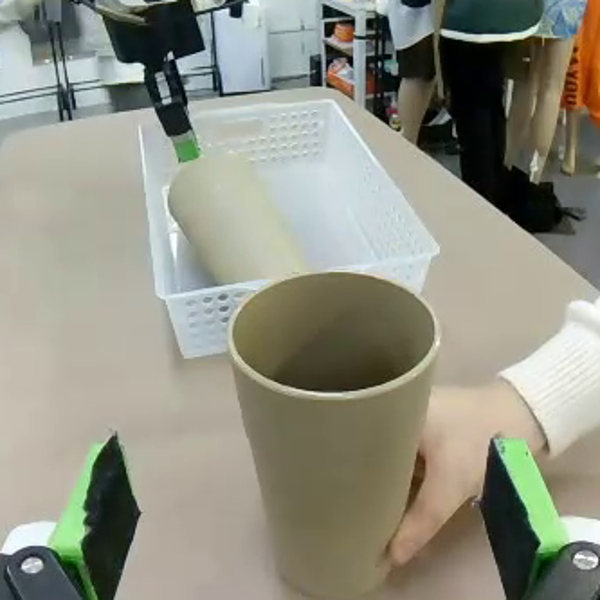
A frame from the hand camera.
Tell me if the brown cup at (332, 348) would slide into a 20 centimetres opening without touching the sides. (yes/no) Yes.
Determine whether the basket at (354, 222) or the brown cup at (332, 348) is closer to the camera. The brown cup.
